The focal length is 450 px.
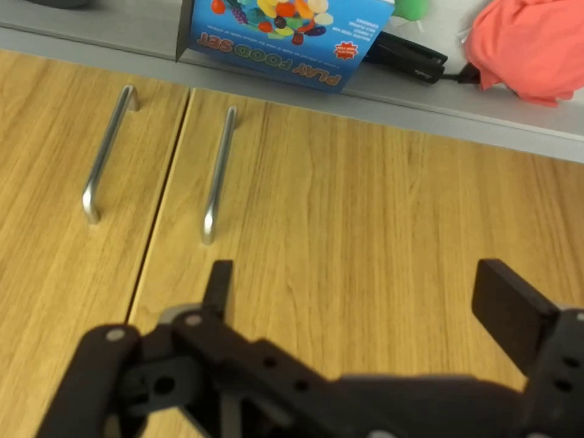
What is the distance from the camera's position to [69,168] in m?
0.307

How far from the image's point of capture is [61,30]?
809mm

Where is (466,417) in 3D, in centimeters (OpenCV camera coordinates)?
(3.3, 3.8, 8.7)

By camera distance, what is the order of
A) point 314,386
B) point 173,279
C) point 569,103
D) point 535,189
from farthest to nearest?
point 569,103
point 535,189
point 173,279
point 314,386

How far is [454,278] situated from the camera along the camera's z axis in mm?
324

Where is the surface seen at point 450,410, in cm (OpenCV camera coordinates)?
(3.1, 3.7, 8.9)

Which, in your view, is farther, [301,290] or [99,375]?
[301,290]

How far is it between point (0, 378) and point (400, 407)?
0.241 metres

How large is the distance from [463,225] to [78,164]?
0.946 feet

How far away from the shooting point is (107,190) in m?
0.306

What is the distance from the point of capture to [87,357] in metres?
0.098

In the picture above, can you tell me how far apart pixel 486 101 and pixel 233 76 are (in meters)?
0.512

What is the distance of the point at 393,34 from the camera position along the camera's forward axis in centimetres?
85.5

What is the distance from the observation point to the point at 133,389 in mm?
109

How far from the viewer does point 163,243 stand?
0.970 feet

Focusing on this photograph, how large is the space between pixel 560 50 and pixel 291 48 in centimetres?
48.7

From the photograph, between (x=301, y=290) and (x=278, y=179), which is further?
(x=278, y=179)

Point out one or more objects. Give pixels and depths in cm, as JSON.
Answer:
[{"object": "tan wooden cabinet door", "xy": [372, 201], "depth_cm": 34.3}, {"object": "blue cardboard food-set box", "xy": [287, 42], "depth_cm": 71.1}]
